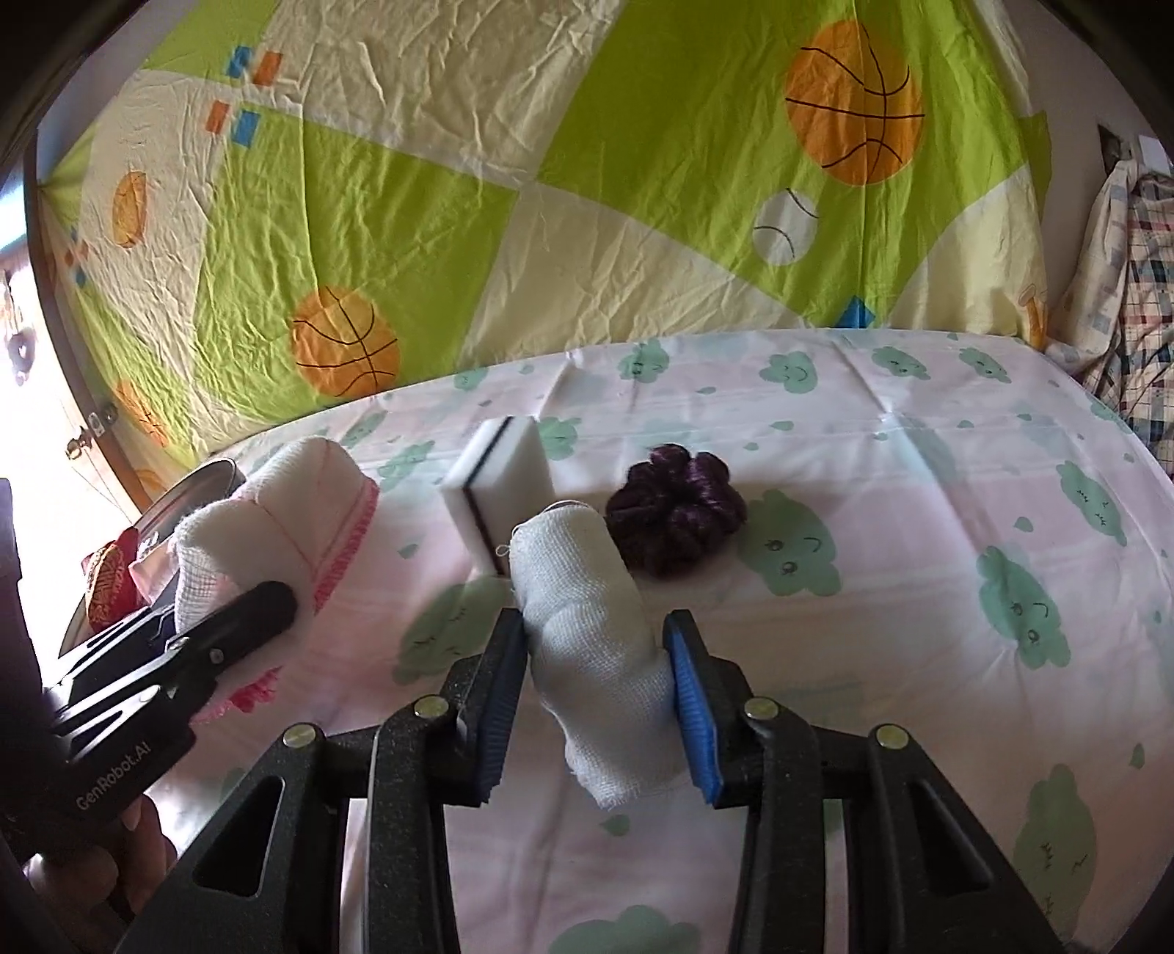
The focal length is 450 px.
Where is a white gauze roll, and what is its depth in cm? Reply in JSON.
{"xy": [601, 671], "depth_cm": 10.2}
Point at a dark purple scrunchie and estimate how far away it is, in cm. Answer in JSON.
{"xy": [679, 508], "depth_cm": 18.4}
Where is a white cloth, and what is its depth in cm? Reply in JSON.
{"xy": [295, 525], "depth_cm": 13.1}
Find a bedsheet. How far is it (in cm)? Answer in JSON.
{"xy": [972, 588], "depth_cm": 13.6}
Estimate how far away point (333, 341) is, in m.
0.41
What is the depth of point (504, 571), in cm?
20.7
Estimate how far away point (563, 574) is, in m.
0.11
